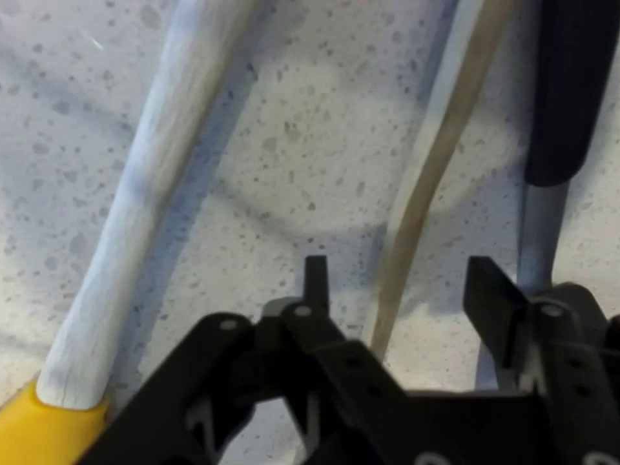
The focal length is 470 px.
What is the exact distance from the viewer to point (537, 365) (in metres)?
0.099

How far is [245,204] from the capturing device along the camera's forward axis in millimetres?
189

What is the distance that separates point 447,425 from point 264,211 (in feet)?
0.401

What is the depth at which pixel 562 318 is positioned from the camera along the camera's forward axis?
0.121 metres

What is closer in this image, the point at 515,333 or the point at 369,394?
the point at 369,394

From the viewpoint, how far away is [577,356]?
98 millimetres

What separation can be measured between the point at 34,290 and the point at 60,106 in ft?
0.235

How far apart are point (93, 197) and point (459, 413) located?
0.141 meters

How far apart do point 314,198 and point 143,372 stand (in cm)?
10.7

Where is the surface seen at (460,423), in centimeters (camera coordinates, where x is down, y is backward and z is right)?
(3.6, -8.8, 2.8)

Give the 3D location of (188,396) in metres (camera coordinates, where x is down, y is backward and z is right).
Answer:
(0.032, -0.092, -0.024)

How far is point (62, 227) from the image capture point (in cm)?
17.2

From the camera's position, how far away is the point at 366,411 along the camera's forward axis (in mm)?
82

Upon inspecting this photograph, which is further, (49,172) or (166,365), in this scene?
(49,172)

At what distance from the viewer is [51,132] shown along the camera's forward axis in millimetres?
157

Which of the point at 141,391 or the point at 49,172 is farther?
the point at 49,172

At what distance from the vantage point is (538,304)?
12.6cm
